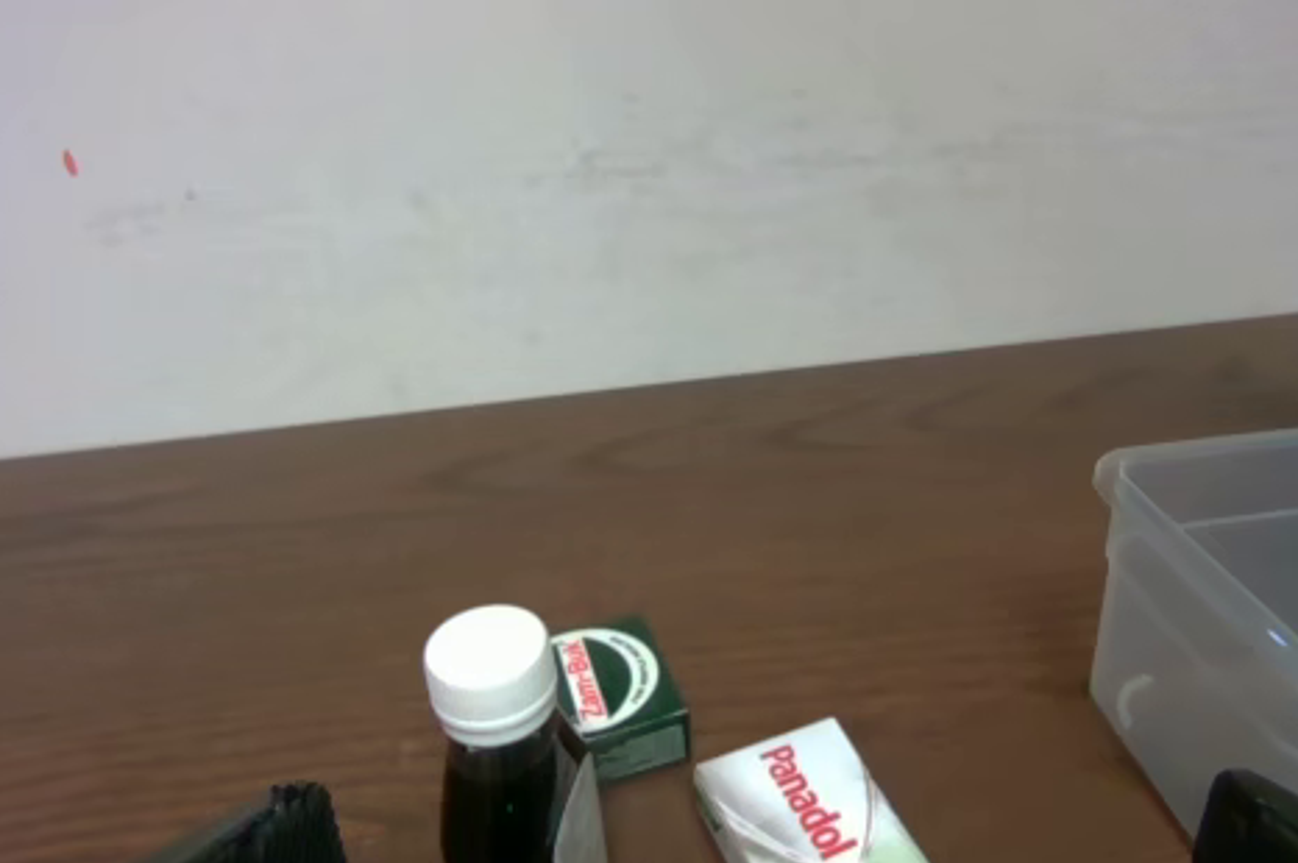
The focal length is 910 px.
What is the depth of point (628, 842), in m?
0.30
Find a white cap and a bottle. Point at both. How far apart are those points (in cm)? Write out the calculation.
White cap: pixel (491, 663), depth ~ 20.6 cm
Bottle: pixel (522, 833), depth ~ 21.9 cm
Gap in the image plane ~ 4.4 cm
Depth gap = 21.9 - 20.6 = 1.3 cm
Total distance = sqrt(gap in the image plane**2 + depth gap**2) = sqrt(4.4**2 + 1.3**2) = 4.6 cm
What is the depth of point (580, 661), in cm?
33.6
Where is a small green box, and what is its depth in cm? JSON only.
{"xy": [619, 694], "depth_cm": 32.0}
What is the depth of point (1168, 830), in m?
0.29
